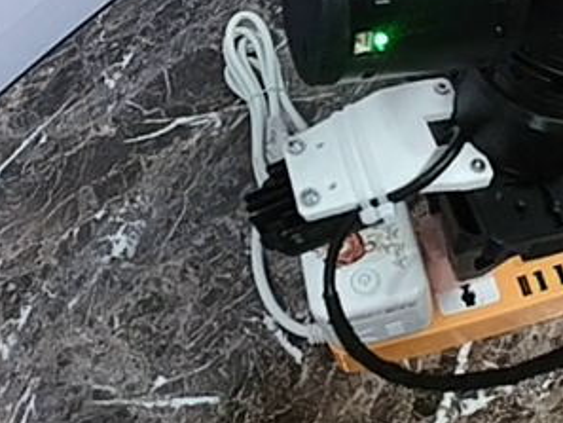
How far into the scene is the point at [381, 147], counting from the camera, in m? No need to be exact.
Approx. 0.24 meters.
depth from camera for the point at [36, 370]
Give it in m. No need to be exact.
Approx. 0.42 meters.
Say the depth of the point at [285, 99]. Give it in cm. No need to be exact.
Approx. 46 centimeters.
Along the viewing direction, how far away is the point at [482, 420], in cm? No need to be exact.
Approx. 34 centimeters.
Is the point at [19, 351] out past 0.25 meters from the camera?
Yes.
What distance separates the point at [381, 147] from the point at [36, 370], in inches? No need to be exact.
Approx. 12 inches.
